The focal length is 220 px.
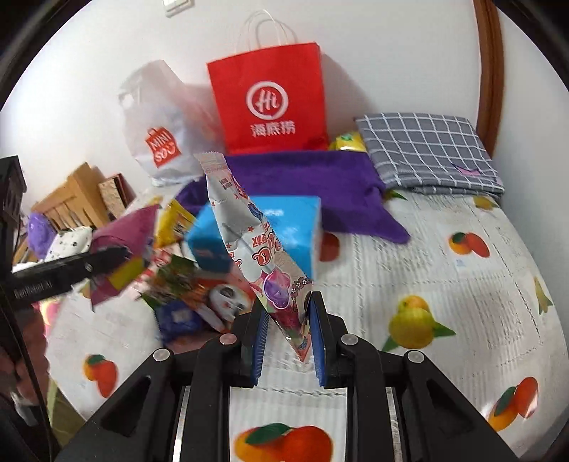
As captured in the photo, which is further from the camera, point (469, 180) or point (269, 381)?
point (469, 180)

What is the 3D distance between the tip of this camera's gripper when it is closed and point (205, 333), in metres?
0.11

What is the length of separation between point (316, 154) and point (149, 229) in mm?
361

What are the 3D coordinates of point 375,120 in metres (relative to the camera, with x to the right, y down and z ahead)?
(0.197, -0.279, 0.421)

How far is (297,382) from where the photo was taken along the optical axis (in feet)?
0.54

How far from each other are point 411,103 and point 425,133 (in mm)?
96

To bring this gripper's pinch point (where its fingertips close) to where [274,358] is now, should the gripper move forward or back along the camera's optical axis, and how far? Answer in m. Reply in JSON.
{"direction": "forward", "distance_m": 0.054}

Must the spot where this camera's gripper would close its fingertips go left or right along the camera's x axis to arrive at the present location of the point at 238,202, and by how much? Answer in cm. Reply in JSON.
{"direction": "left", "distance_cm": 2.3}

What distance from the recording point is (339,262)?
0.861ft

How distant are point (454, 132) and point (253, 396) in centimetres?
63.9

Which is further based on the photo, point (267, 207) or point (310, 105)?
point (310, 105)

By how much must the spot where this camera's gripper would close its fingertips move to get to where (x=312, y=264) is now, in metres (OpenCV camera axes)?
(0.024, -0.013, 0.101)

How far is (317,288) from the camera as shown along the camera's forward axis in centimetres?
24.0

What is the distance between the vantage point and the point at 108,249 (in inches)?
5.30

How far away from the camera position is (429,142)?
0.39 meters

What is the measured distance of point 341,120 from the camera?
0.47 meters

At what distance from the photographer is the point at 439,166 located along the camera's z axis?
35.1 cm

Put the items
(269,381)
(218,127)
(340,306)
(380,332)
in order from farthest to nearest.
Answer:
(218,127) > (340,306) > (380,332) > (269,381)

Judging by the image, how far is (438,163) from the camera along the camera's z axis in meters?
0.36

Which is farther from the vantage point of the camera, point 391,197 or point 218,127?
point 218,127

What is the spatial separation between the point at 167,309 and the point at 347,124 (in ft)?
1.76

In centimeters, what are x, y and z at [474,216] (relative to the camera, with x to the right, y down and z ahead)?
(33.2, -4.5, 28.5)

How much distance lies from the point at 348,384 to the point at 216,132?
1.799ft

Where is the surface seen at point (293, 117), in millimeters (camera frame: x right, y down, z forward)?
(9, -253, 393)

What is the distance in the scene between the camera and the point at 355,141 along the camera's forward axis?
1.394 feet

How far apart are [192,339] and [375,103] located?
1.916ft

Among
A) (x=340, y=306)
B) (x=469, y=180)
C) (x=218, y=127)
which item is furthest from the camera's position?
(x=218, y=127)
